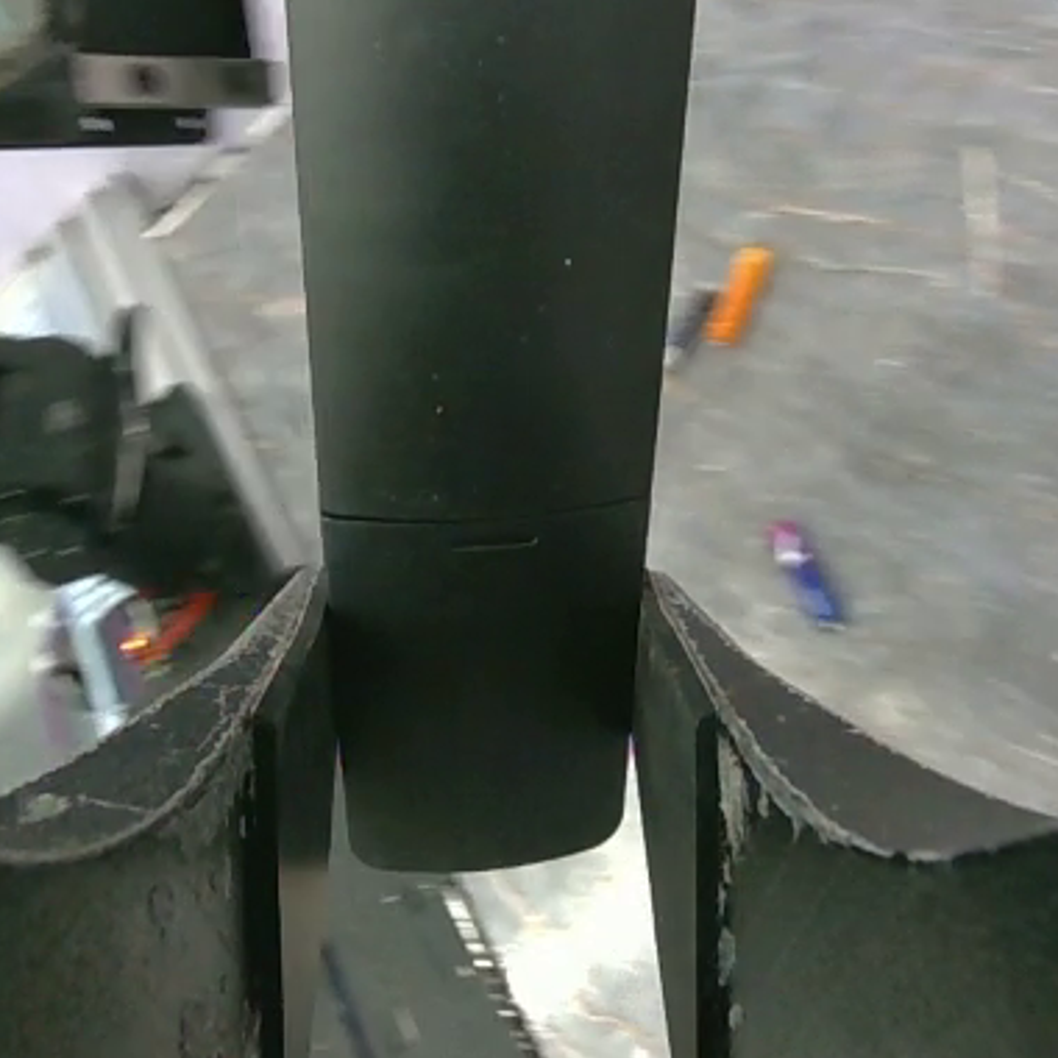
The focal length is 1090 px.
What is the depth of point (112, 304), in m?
0.662
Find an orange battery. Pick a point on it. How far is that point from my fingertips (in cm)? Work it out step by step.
Where the fingertips would meet: at (485, 594), depth: about 14.9 cm
Orange battery: at (750, 265), depth: about 44.6 cm
Ahead = object depth - fingertip depth = 44.6 - 14.9 = 29.7 cm
Right of the fingertips: about 10.4 cm
Down from the fingertips: about -9.8 cm
Distance = sqrt(ahead^2 + right^2 + down^2) = sqrt(29.7^2 + 10.4^2 + (-9.8)^2) = 33.0 cm
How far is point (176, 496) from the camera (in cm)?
49.8
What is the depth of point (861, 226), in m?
0.439
